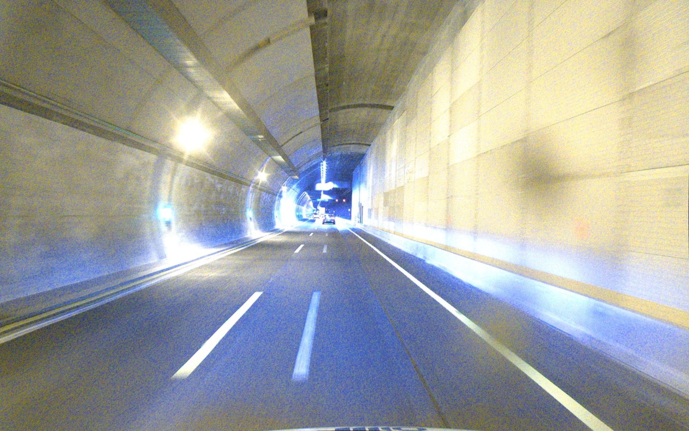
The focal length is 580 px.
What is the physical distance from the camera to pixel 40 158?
1064cm

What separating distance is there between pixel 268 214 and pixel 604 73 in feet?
144

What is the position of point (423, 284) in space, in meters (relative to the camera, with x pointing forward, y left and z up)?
(13.01, -1.66, -1.55)

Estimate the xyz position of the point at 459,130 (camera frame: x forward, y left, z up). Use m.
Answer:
(18.57, -3.51, 2.49)

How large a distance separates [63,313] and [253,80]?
1301cm

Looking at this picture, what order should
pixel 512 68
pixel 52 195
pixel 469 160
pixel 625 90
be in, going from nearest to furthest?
pixel 625 90, pixel 52 195, pixel 512 68, pixel 469 160

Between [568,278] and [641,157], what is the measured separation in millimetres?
2800

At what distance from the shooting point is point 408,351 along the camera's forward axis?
663 centimetres

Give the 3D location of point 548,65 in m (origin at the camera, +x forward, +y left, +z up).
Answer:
(10.97, -3.75, 2.63)

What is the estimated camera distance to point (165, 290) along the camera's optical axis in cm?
1153

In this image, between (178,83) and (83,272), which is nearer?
(83,272)

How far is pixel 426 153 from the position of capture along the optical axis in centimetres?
2483

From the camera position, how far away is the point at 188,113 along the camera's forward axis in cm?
1772

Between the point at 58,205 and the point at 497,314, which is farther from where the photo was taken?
the point at 58,205

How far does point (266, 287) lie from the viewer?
12197mm

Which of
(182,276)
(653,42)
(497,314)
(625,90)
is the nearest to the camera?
(653,42)

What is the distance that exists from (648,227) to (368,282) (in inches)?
277

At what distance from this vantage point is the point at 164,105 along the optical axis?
51.5 ft

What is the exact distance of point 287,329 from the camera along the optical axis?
7.80 meters

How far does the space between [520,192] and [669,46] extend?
18.5ft

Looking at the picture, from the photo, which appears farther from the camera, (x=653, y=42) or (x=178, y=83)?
(x=178, y=83)

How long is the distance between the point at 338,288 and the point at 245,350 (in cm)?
565

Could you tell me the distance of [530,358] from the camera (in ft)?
21.8
